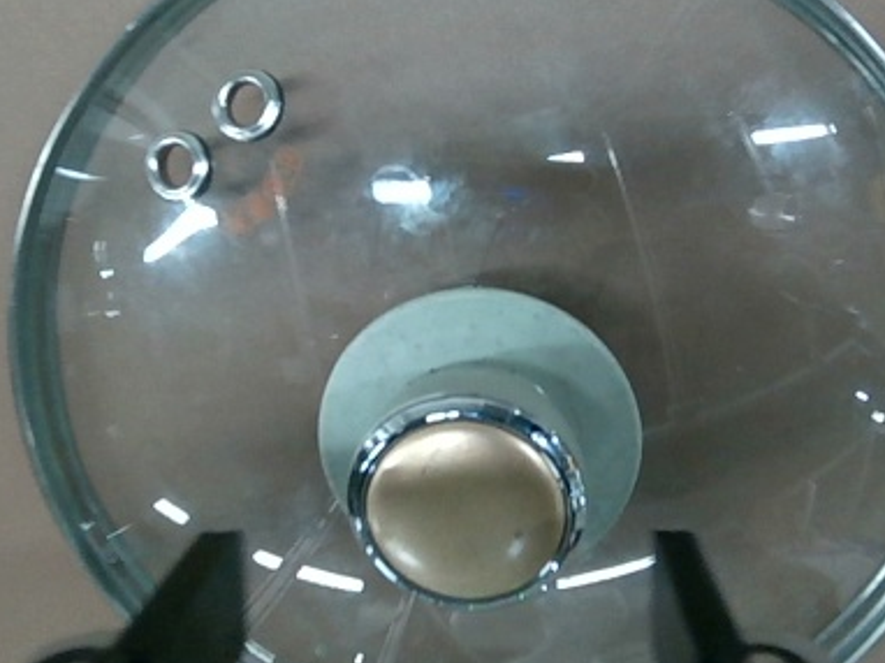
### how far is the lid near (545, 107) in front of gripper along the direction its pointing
Roughly 5.2 cm.

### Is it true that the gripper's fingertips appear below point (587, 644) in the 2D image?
No.

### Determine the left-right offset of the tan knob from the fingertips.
Just about 0.3 cm to the right.

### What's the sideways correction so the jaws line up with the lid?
Around 2.0 cm to the right.

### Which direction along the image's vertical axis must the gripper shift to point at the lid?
That's a move up.

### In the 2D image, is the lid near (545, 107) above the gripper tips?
Yes.

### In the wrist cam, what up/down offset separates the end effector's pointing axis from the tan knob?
Around 0.9 cm up, I think.

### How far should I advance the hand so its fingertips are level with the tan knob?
Around 0.6 cm to go.

